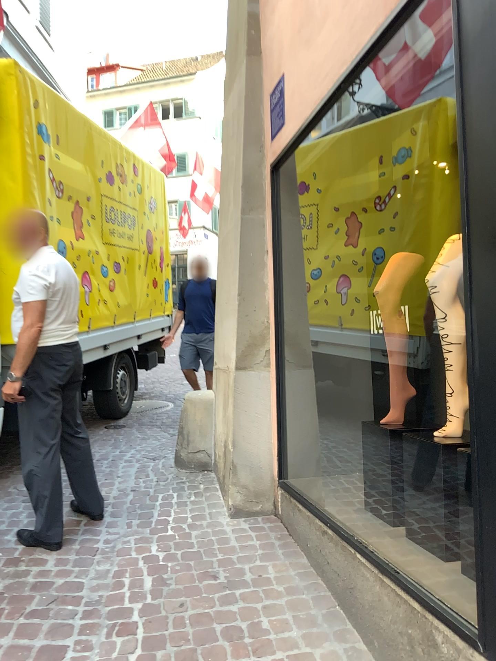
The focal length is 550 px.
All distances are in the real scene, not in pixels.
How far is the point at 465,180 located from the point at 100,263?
399 cm

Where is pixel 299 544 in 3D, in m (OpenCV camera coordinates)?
(0.25, 1.06, 2.69)

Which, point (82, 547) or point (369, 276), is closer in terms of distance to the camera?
point (82, 547)

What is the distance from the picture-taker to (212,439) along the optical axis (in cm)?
367

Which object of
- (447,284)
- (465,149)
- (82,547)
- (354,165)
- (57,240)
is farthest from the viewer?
(57,240)

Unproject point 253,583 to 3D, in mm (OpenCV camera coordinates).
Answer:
(18, 1110, 2387)

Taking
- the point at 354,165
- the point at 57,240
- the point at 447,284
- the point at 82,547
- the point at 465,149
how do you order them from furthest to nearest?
the point at 57,240
the point at 354,165
the point at 82,547
the point at 447,284
the point at 465,149

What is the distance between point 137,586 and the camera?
7.81ft

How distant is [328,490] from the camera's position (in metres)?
2.69

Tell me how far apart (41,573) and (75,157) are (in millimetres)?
3110

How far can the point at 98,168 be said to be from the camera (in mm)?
4930

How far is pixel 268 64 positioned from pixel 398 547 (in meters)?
2.57

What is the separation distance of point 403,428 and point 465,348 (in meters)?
1.07

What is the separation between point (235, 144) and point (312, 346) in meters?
1.42

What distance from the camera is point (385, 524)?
2.10 metres

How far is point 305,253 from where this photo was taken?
3.21 meters

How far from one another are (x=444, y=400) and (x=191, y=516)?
167 cm

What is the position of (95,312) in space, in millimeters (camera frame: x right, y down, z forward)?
(-1346, -142, 4812)

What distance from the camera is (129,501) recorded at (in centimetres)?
328

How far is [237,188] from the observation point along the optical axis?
3447 millimetres

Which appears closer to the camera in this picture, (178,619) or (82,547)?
(178,619)

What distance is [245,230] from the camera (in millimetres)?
3295

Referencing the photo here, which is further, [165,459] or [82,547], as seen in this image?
[165,459]
